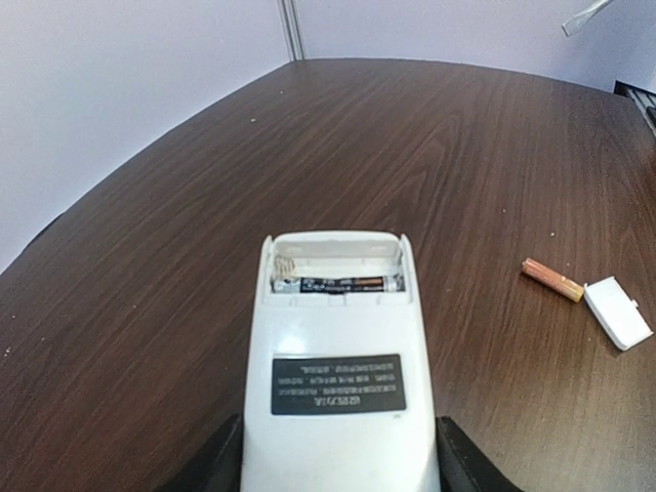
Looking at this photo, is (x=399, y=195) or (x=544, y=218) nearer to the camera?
(x=544, y=218)

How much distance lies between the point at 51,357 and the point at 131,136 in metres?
0.38

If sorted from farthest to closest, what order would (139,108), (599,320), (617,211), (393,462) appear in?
1. (139,108)
2. (617,211)
3. (599,320)
4. (393,462)

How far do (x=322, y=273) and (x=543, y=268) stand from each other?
0.495 ft

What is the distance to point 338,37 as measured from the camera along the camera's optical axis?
65.9 cm

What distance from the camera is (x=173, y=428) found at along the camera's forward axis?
0.525 ft

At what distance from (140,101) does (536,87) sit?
2.045 feet

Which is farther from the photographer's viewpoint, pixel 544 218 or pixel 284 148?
pixel 284 148

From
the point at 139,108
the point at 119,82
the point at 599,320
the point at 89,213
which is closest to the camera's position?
the point at 599,320

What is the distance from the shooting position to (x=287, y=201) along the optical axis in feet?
0.96

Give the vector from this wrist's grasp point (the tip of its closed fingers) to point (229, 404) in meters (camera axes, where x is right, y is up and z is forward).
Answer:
(-0.059, -0.027, 0.076)

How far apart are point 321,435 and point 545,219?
9.22 inches

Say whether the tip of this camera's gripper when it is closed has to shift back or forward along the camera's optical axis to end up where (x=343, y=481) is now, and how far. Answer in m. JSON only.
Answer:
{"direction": "back", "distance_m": 0.019}

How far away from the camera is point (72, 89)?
0.35 meters

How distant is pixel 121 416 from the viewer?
0.547 feet

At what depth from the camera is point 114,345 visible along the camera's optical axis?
0.21 m

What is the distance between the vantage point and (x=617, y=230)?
0.21 meters

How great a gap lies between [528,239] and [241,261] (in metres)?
0.21

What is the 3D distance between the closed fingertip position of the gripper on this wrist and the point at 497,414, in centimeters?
9.5

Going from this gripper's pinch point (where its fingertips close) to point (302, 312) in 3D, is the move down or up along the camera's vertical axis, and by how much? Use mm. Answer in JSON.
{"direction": "up", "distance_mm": 36}

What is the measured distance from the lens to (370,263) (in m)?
0.12

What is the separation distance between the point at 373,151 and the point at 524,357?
0.24m

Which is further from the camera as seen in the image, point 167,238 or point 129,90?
point 129,90

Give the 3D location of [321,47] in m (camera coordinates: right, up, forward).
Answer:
(-0.036, 0.480, 0.697)

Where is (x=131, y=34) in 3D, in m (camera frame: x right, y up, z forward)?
(-0.320, 0.346, 0.397)

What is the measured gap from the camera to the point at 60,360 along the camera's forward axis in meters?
0.20

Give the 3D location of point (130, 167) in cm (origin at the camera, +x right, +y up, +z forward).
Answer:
(-29.7, 12.8, 42.6)
